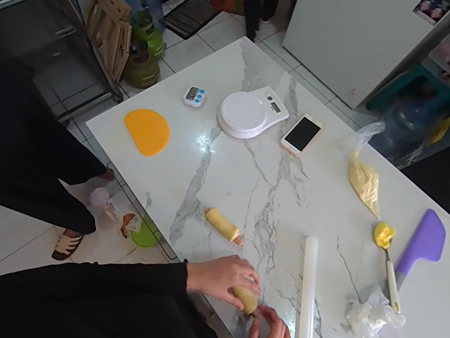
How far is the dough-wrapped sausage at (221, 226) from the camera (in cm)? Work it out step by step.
Opposite edges: (205, 210), (243, 243)
Real size parallel to the image plane ≈ 11.8 cm
Apparent size = √((243 - 205)² + (243 - 210)²) = 50 px
Focal length ≈ 220 px
Depth = focal length × real size / apparent size = 220 × 11.8 / 50 = 51.9 cm
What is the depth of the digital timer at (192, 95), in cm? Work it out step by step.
Opposite edges: (184, 94), (204, 101)
Real size parallel to the image plane ≈ 6.2 cm
Apparent size = √((204 - 184)² + (101 - 94)²) = 21 px
Depth = focal length × real size / apparent size = 220 × 6.2 / 21 = 65.0 cm
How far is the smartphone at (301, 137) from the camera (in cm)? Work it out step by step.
Opposite edges: (315, 119), (287, 151)
Real size parallel to the image plane ≈ 12.0 cm
Apparent size = √((315 - 287)² + (151 - 119)²) = 43 px
Depth = focal length × real size / apparent size = 220 × 12.0 / 43 = 61.4 cm
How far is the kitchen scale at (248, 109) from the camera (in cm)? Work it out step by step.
Opposite edges: (221, 128), (278, 96)
Real size parallel to the image plane ≈ 18.8 cm
Apparent size = √((278 - 221)² + (128 - 96)²) = 65 px
Depth = focal length × real size / apparent size = 220 × 18.8 / 65 = 63.6 cm
